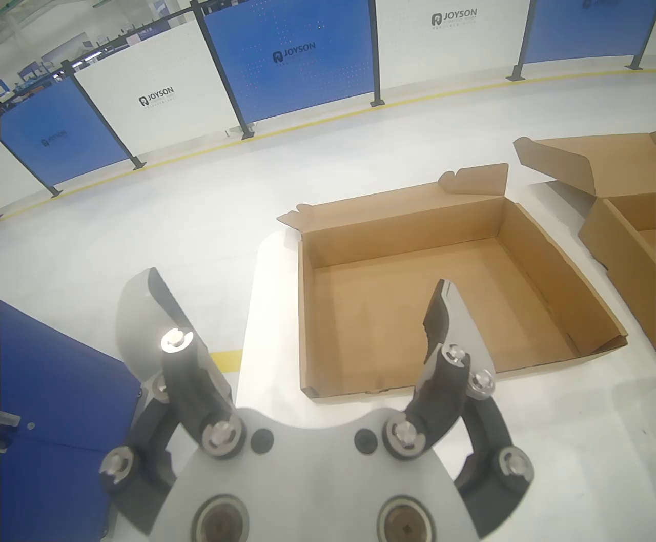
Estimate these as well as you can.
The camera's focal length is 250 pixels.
depth from camera for the surface at (330, 119)
=> approx. 2.80 m
the depth at the surface at (184, 171)?
=> approx. 2.79 m
Guess how far the surface at (115, 285) is from the lens.
=> approx. 1.77 m
Which object, the surface at (322, 142) or the surface at (534, 248), has more distance to the camera?
=> the surface at (322, 142)
How far away does the surface at (230, 275) sit from the point where this was shot?
=> approx. 1.59 m
i need the depth for the surface at (315, 36)
=> approx. 2.28 m
